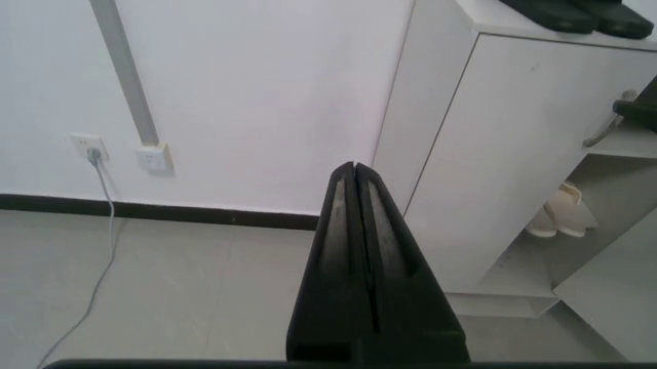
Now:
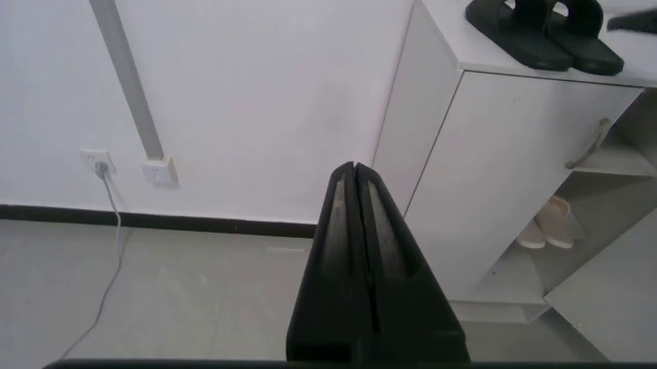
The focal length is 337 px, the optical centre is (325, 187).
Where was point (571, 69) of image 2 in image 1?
[595, 32]
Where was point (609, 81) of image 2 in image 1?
[636, 46]
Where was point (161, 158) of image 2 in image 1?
[156, 144]
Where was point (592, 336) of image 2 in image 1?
[605, 330]
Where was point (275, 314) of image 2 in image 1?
[274, 307]
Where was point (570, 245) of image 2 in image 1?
[582, 234]
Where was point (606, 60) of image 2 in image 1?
[633, 22]
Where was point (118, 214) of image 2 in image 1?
[112, 204]
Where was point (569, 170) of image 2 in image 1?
[586, 150]
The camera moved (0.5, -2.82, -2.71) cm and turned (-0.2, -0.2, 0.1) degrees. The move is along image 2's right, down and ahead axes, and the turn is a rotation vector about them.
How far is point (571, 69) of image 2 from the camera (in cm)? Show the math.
Match in image 1: (595, 32)
Lens distortion: small
Without the rotation = (595, 32) rotated by (0.2, 0.2, -0.1) degrees = (597, 30)
Disparity in y = 30 − 69 = -39 px
Pixels from centre = 30 − 187 = -157 px
Depth = (focal length × move down − pixels from centre × move ahead) / disparity = (337 × (-2.82) − (-157) × (-2.71)) / (-39) = (-950.34 − 425.47) / (-39) = -1375.81 / (-39) = 35.3 cm
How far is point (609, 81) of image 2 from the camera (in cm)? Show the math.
Match in image 1: (636, 46)
Lens distortion: small
Without the rotation = (636, 46) rotated by (0.2, 0.2, -0.1) degrees = (638, 44)
Disparity in y = 44 − 81 = -37 px
Pixels from centre = 44 − 187 = -143 px
Depth = (focal length × move down − pixels from centre × move ahead) / disparity = (337 × (-2.82) − (-143) × (-2.71)) / (-37) = (-950.34 − 387.53) / (-37) = -1337.87 / (-37) = 36.2 cm
